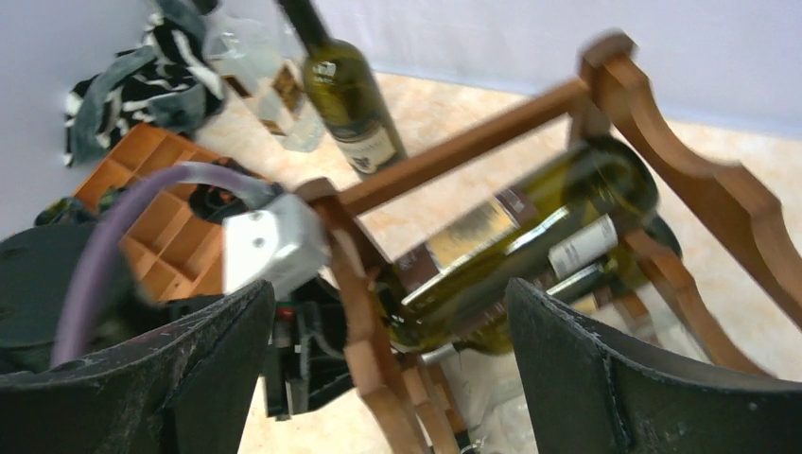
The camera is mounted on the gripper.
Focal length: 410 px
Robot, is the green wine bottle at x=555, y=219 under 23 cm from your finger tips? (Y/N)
Y.
